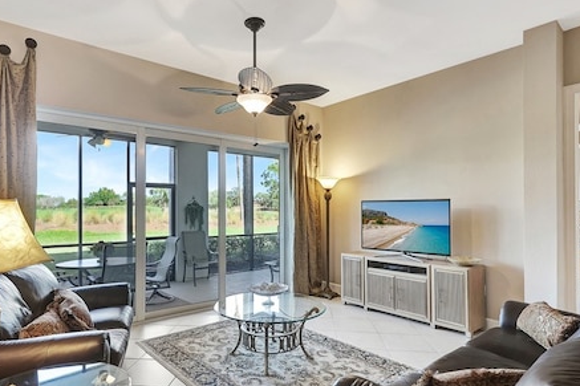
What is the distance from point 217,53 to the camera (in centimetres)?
378

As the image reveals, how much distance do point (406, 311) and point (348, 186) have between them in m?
1.97

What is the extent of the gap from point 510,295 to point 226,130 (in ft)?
12.2

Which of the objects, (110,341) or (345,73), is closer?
(110,341)

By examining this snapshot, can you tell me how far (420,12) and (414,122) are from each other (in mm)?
1728

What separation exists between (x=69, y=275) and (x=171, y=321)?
1.23 meters

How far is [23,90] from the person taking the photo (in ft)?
10.0

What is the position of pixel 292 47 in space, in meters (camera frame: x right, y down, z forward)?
(0.01, -1.47, 3.65)

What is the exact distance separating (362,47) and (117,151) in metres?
2.90

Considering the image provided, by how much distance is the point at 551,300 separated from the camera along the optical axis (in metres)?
3.23

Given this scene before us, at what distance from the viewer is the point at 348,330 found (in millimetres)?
3798

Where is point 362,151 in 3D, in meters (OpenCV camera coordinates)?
(1.03, -0.58, 5.21)

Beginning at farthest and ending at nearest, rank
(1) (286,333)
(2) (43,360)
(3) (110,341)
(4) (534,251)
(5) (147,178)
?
(5) (147,178) → (4) (534,251) → (1) (286,333) → (3) (110,341) → (2) (43,360)

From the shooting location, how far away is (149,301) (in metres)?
4.15

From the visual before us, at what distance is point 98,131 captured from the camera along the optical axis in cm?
378

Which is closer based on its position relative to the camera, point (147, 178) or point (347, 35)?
point (347, 35)

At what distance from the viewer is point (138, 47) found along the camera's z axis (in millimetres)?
3607

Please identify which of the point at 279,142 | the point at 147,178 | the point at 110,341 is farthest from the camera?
the point at 279,142

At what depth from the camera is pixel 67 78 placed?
11.1 ft

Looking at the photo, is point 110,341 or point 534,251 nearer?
point 110,341

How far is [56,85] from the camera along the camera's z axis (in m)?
3.32

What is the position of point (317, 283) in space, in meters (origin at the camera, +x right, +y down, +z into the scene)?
(0.40, 1.37, 5.33)

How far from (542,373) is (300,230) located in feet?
13.9
